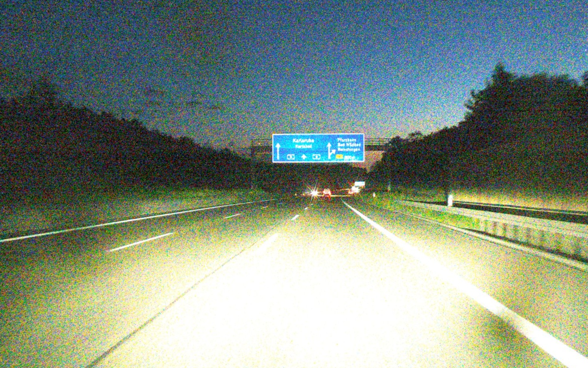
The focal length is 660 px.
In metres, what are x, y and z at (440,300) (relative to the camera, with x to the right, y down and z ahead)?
(2.07, 1.58, 9.17)

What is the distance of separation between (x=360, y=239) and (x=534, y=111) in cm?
3144

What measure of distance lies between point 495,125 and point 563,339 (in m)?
40.5

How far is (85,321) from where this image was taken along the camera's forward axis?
769 centimetres

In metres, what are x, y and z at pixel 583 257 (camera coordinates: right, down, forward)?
(7.23, 1.76, 15.96)

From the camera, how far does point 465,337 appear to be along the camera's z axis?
6903 millimetres

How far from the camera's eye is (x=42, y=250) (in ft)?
52.8

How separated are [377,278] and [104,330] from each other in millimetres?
5513

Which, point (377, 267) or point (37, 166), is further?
point (37, 166)

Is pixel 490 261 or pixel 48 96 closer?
pixel 490 261

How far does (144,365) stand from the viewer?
18.9 ft

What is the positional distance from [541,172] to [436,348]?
18.4 metres

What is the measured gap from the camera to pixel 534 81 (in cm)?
4500

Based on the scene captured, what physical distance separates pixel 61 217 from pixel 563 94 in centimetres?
3444

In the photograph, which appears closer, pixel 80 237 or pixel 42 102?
pixel 80 237

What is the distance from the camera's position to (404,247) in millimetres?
17839

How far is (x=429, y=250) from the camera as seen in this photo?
17.0 m

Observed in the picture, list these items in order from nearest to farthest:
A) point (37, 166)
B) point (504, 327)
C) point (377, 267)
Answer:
point (504, 327) → point (377, 267) → point (37, 166)

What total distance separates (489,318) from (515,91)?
1600 inches

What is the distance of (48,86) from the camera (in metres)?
80.9

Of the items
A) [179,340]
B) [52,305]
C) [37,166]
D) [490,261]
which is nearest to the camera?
[179,340]

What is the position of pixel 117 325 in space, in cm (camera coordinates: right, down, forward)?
(-196, 151, 745)

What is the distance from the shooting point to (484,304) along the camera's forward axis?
8.85 metres
